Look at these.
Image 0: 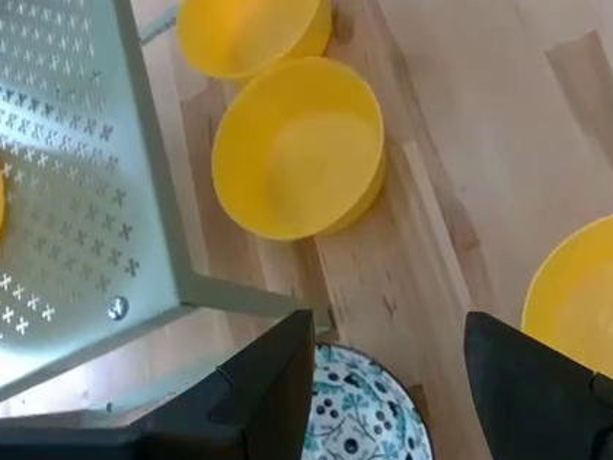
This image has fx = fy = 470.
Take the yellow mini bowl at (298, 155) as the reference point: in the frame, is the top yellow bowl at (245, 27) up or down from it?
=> up
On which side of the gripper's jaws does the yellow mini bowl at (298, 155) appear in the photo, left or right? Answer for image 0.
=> left
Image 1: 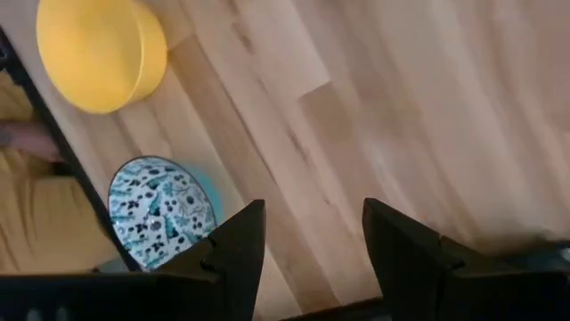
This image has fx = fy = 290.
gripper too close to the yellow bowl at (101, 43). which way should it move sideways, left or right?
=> right
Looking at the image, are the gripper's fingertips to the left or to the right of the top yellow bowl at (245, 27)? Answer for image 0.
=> right
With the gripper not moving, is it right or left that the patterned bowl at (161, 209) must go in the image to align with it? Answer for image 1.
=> right
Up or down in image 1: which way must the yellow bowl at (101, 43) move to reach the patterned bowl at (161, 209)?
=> down
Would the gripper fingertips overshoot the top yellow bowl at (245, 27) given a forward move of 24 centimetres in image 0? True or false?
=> false
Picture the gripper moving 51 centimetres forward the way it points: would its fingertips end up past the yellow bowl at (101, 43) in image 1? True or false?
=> true
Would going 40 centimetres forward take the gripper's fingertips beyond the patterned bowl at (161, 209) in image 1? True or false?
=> true
